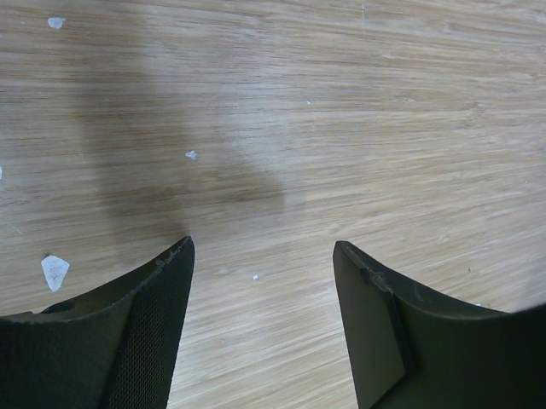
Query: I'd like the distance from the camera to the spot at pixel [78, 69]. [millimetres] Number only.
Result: 109
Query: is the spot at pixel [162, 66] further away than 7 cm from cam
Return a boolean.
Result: True
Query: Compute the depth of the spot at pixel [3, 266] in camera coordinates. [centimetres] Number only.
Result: 12.3
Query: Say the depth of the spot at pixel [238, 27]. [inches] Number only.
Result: 4.9
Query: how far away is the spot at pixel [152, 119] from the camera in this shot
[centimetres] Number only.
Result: 12.5
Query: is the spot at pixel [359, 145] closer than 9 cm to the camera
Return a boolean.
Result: False
